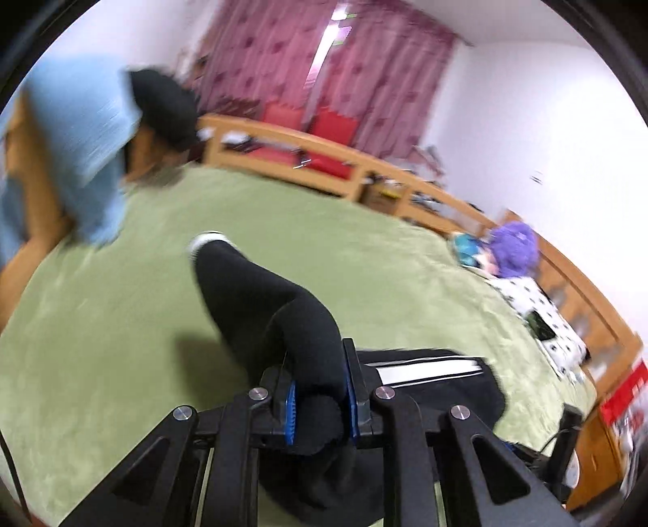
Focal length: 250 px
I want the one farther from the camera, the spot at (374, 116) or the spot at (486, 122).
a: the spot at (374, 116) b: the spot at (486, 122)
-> a
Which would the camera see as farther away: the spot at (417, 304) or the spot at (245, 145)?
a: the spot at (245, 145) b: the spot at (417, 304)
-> a
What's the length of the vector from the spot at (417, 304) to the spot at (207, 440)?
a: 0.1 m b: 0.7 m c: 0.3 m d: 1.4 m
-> b
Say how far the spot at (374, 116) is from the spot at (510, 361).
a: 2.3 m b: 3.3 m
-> a
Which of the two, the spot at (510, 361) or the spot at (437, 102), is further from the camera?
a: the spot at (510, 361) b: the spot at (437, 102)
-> b
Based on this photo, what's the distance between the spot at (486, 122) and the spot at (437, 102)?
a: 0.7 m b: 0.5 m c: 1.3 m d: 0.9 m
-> a
